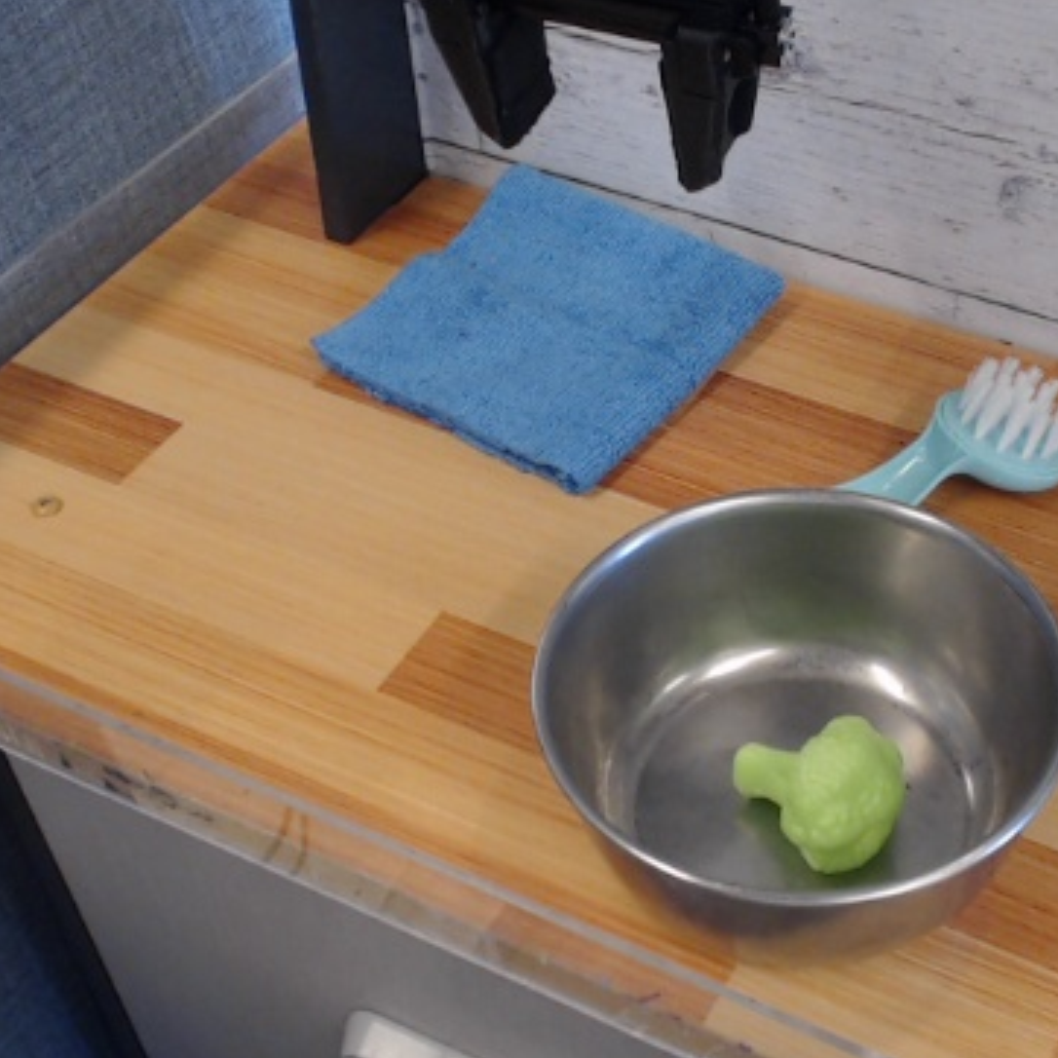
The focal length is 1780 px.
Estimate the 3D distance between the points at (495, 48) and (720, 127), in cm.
6.5
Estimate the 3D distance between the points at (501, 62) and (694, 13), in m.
0.066
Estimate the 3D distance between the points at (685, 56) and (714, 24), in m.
0.010
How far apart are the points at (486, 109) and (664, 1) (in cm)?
6.4
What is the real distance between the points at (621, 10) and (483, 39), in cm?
4.1
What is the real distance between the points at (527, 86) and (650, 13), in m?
0.060
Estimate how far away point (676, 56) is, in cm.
40.9
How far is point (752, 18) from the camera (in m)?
0.405
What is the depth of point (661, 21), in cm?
41.5
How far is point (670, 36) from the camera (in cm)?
40.8
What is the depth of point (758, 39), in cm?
40.6
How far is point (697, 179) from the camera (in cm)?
44.3
